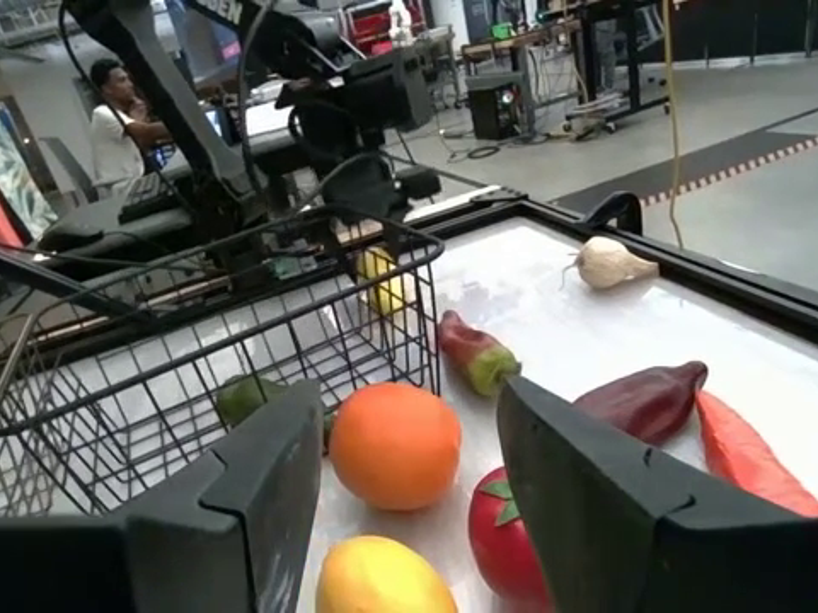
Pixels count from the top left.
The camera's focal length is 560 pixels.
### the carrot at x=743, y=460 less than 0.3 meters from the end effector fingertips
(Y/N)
Y

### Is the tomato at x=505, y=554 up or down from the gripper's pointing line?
down

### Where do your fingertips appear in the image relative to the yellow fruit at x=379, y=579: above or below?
above

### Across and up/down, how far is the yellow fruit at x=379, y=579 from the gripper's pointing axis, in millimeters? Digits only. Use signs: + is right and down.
[-2, 133]

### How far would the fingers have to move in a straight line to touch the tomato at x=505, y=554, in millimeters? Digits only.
156

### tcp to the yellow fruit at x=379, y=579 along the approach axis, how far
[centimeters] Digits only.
8.3

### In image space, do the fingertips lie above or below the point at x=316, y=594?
above

